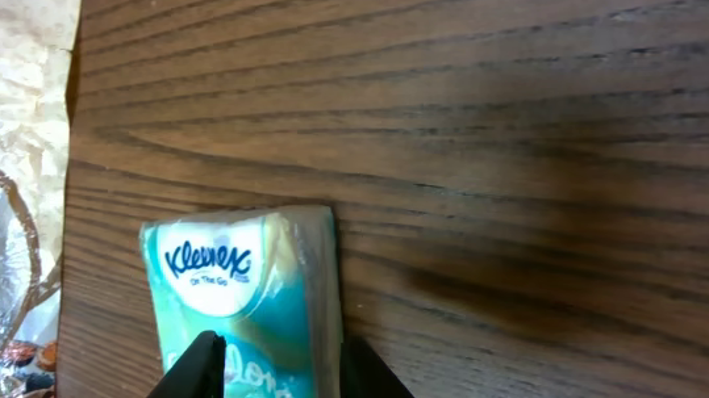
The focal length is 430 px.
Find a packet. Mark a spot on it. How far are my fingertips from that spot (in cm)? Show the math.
Where the fingertips would meet: at (292, 355), depth ≈ 9.5 cm
Packet: at (240, 265), depth ≈ 10.0 cm
Forward = object depth - fingertip depth = 10.0 - 9.5 = 0.5 cm
Right of the fingertips ≈ -1.2 cm
Down from the fingertips ≈ -1.9 cm
Straight-line distance = √(forward² + right² + down²) = √(0.5² + (-1.2)² + (-1.9)²) = 2.3 cm
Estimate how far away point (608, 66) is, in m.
0.087
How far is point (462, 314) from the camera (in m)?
0.108
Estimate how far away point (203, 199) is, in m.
0.142
